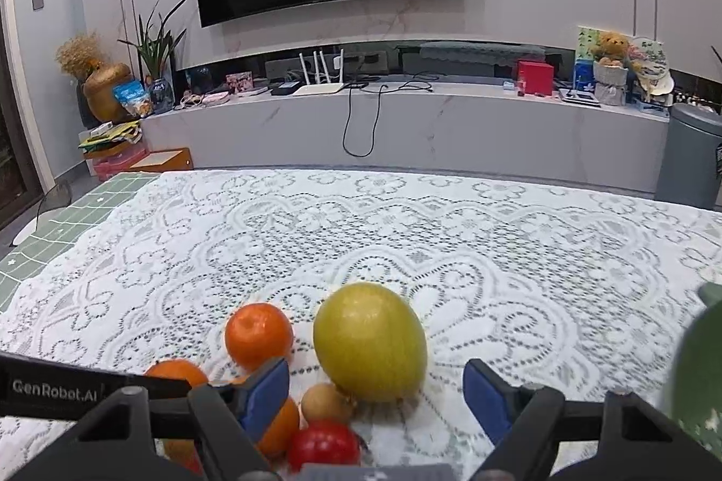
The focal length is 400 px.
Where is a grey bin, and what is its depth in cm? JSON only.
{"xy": [700, 135], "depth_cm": 93.0}
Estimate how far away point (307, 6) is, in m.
1.48
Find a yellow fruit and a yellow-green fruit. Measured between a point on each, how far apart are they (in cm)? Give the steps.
Yellow fruit: pixel (322, 401), depth ≈ 20.1 cm
Yellow-green fruit: pixel (369, 336), depth ≈ 19.6 cm
Difference across the image ≈ 4.4 cm
Depth difference = 20.1 - 19.6 = 0.5 cm
Total distance = √(difference across the image² + depth difference²) = √(4.4² + 0.5²) = 4.4 cm
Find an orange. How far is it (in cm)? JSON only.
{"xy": [259, 334], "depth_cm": 23.2}
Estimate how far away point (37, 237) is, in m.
0.47
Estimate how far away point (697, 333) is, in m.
0.14
